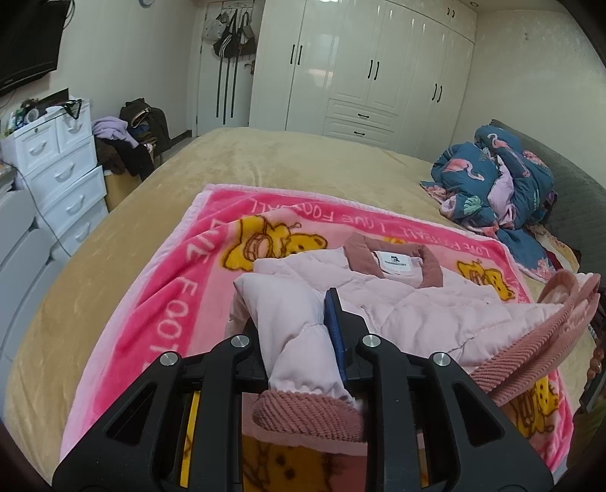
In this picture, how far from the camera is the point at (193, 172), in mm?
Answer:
About 750 mm
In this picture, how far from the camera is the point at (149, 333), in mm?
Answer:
About 280 mm
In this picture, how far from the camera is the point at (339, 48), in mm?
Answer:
About 1713 mm
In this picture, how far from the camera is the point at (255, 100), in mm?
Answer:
About 2070 mm
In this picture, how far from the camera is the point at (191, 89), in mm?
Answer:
About 2363 mm
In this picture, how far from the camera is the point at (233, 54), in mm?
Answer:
About 2076 mm
